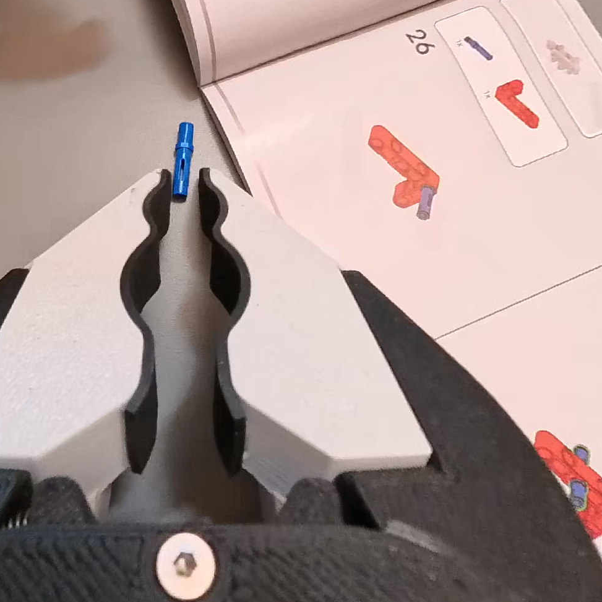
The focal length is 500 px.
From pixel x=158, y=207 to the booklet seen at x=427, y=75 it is 10cm.
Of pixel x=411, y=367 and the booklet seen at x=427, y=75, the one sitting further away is the booklet seen at x=427, y=75.
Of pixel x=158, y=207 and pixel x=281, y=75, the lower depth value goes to pixel x=158, y=207.
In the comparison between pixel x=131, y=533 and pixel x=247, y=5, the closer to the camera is pixel x=131, y=533.
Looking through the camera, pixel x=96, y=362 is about 7cm away.
